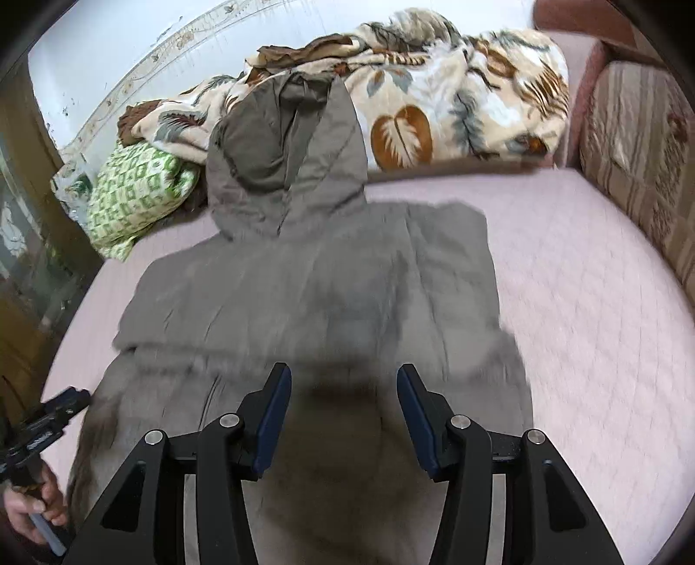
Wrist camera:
Find the depth of the point at x=458, y=428.
1. 3.4 cm
2. 6.7 cm
2.
which is deeper the point at x=481, y=348 or the point at x=175, y=367
1. the point at x=175, y=367
2. the point at x=481, y=348
1.
need distance the point at x=458, y=428 to the point at x=423, y=312
1. 24.6 cm
2. 13.6 cm
2.
I need to know if the point at x=253, y=522 is closer than 8 cm to the camera.
1. No
2. Yes
1.
If you stretched a string from the point at x=253, y=522 straight to the point at x=175, y=367, how long would it be?
1. 8.4 cm
2. 2.0 cm
3. 17.4 cm
4. 4.0 cm
3.
What's the camera's distance to the point at x=261, y=80?
1. 43.4 cm
2. 90.8 cm
1.
How far off is the point at x=271, y=194 from whoever took this picture?
1. 88.3 cm
2. 21.3 cm
3. 43.3 cm
4. 180.0 cm
3.
Tell me the distance from the viewpoint to the point at x=423, y=312.
1. 19.8 cm
2. 9.8 cm
1.
